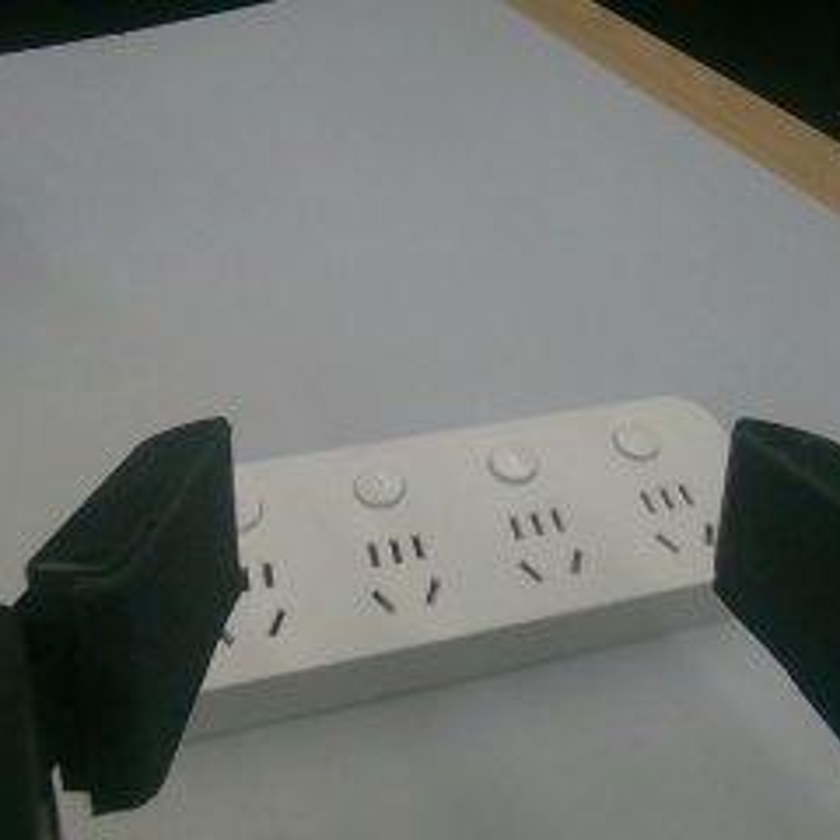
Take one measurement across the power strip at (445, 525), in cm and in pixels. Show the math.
True size ≈ 7.1 cm
Opposite edges: (428, 436), (475, 672)
Size in the image = sqrt((475 - 428)^2 + (672 - 436)^2) = 241 px
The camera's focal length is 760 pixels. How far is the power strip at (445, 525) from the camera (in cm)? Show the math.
Depth = focal length * true size / size in the image = 760 * 7.1 / 241 = 22.4 cm
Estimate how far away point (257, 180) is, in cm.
38.0
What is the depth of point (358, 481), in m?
0.226
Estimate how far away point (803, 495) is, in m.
0.082
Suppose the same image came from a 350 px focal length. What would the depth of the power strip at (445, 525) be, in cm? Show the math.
Depth = focal length * true size / size in the image = 350 * 7.1 / 241 = 10.3 cm
